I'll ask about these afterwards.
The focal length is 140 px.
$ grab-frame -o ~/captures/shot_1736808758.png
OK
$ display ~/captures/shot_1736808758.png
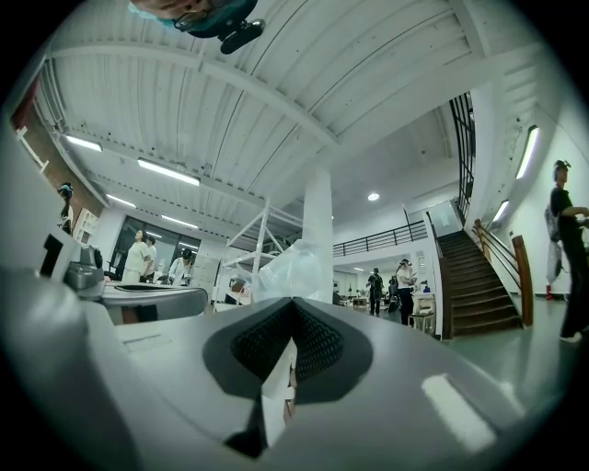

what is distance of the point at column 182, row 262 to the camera 2.0 m, roughly.
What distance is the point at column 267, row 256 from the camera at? Looks like 1.2 m.
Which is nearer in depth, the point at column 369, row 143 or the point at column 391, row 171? The point at column 369, row 143 is in front.
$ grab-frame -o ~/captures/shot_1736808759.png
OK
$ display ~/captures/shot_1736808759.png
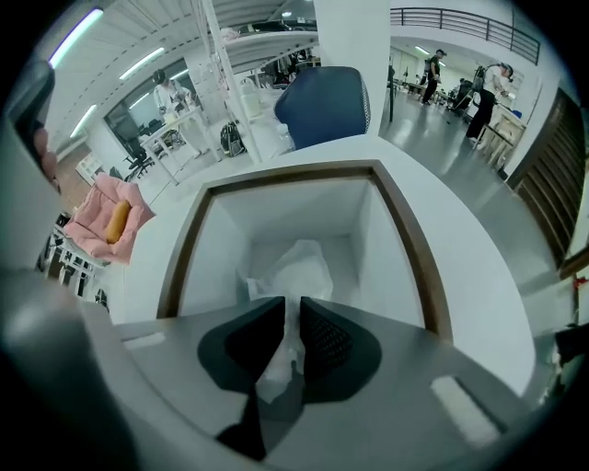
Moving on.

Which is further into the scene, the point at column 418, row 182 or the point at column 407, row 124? I'd go with the point at column 407, row 124.
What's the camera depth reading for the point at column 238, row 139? The point at column 238, row 139 sits about 1.5 m away.
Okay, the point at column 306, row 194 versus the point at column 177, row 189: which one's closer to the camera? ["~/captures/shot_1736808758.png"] It's the point at column 306, row 194.
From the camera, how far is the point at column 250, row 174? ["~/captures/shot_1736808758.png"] The point at column 250, row 174 sits about 2.2 m away.
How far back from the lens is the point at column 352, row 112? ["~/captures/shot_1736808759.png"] I'd say 0.4 m.
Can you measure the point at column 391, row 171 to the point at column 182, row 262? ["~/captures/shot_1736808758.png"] That's roughly 7.1 m.
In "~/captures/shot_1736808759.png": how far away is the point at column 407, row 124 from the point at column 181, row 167 Estimated: 3.4 m.
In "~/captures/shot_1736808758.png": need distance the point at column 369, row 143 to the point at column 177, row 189 About 3.9 m, straight-line.
